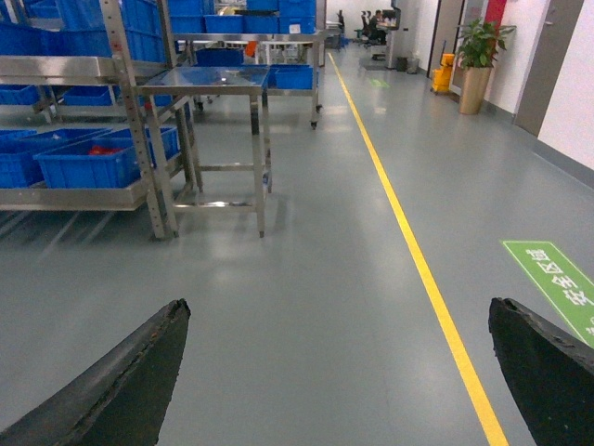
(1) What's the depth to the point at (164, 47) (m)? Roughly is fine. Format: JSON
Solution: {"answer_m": 2.1}
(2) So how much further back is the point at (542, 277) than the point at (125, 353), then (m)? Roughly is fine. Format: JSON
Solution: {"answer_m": 1.7}
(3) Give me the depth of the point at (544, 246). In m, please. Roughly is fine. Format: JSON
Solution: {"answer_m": 2.0}
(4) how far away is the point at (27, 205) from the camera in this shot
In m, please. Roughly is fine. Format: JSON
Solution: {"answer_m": 1.7}
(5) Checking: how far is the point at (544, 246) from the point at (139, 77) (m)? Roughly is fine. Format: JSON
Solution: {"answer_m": 2.2}
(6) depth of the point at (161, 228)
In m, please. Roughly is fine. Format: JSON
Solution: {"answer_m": 1.9}
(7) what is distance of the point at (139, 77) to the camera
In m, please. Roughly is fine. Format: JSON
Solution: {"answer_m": 1.7}
